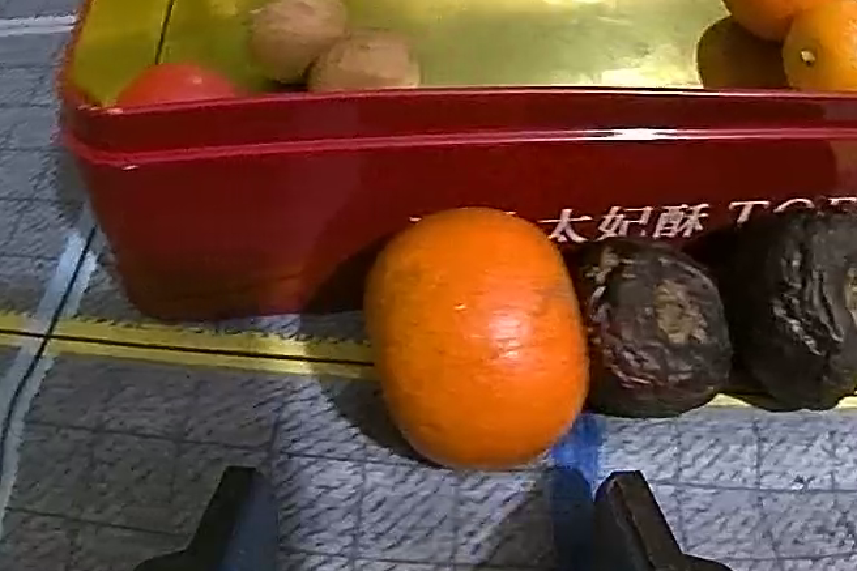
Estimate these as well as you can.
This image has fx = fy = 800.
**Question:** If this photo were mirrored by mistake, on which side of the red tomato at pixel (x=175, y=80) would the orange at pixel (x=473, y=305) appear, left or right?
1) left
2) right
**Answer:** 1) left

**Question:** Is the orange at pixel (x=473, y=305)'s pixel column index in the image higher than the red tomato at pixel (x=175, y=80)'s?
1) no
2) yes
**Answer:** 2) yes

